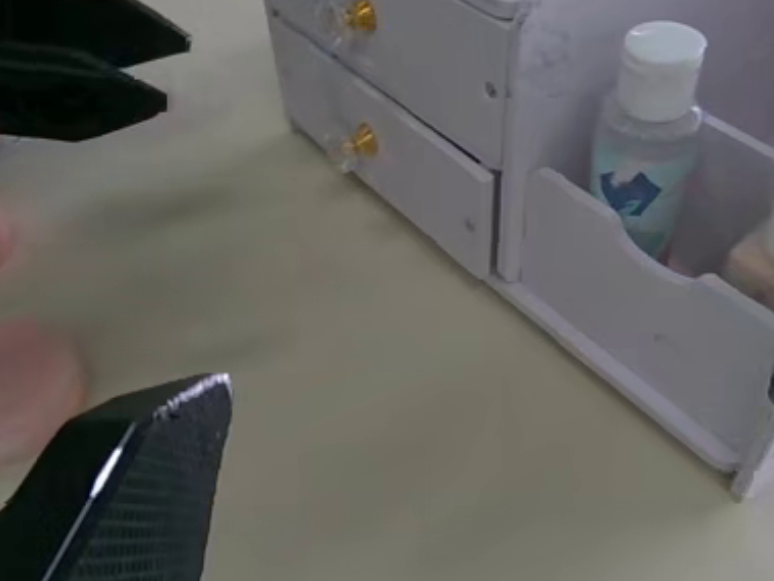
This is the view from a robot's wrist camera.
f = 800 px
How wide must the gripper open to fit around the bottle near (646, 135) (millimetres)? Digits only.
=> 31
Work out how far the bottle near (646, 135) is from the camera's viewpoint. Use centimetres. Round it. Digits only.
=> 23
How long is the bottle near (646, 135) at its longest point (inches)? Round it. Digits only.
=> 2
